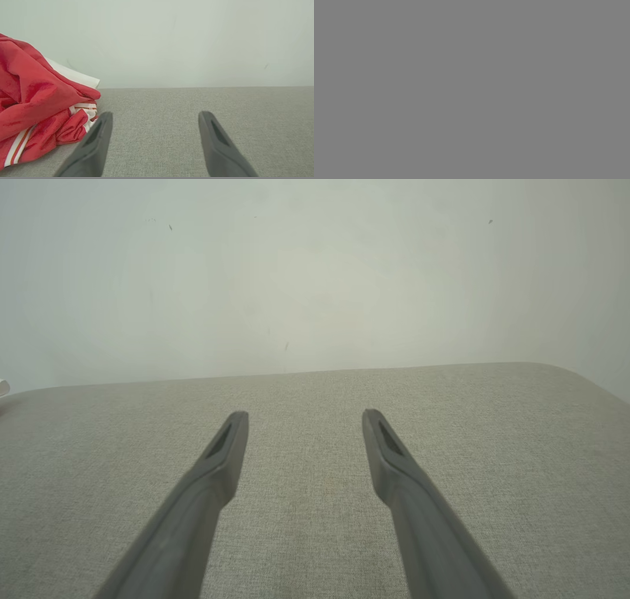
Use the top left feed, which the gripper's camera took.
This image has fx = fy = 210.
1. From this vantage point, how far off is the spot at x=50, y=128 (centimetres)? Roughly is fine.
Around 27 cm.
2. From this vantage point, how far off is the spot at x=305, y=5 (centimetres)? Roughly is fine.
Around 56 cm.
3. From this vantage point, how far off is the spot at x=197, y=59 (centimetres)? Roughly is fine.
Around 62 cm.
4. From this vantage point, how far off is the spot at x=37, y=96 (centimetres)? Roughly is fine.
Around 25 cm.
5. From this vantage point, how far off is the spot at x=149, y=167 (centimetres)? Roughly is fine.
Around 25 cm.
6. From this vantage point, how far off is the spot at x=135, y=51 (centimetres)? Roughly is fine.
Around 62 cm.
